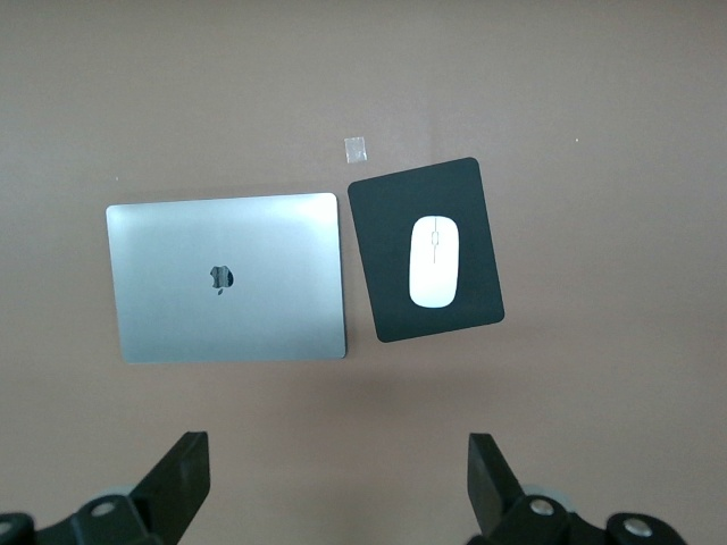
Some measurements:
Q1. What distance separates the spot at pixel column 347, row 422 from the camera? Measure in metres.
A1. around 0.587 metres

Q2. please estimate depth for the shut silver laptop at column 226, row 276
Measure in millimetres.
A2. around 563 millimetres

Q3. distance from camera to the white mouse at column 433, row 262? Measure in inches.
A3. around 21.6 inches

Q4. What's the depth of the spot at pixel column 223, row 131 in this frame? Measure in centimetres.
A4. around 55.2 centimetres

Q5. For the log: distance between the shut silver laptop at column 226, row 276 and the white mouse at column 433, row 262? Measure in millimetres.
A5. around 263 millimetres

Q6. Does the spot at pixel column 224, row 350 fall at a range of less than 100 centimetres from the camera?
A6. yes

